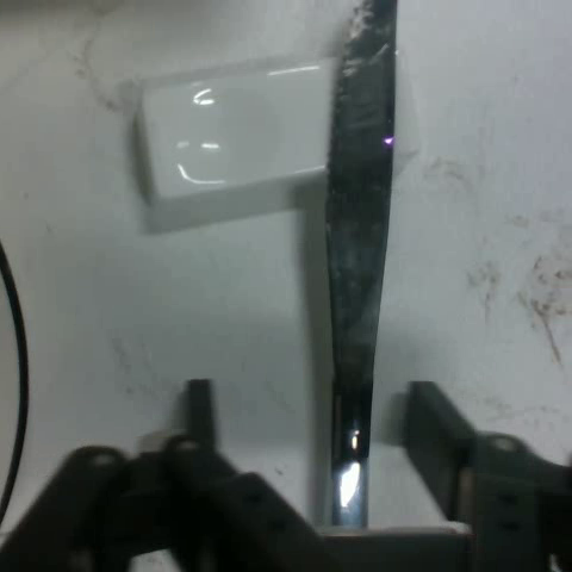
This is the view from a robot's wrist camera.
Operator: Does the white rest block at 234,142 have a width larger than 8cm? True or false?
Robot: False.
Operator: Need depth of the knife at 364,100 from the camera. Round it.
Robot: About 19cm.
